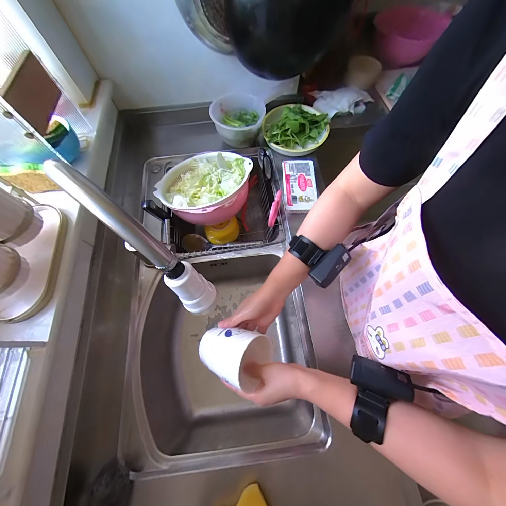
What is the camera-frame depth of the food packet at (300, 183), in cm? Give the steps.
Opposite edges: (299, 159), (301, 212)
Actual size parallel to the image plane ≈ 14.2 cm
Apparent size = √((301 - 299)² + (212 - 159)²) = 53 px
Focal length ≈ 220 px
Depth = focal length · actual size / apparent size = 220 · 14.2 / 53 = 58.9 cm
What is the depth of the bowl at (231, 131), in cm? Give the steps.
Opposite edges: (209, 113), (265, 113)
Actual size parallel to the image plane ≈ 16.9 cm
Apparent size = 265 - 209 = 56 px
Depth = focal length · actual size / apparent size = 220 · 16.9 / 56 = 66.4 cm
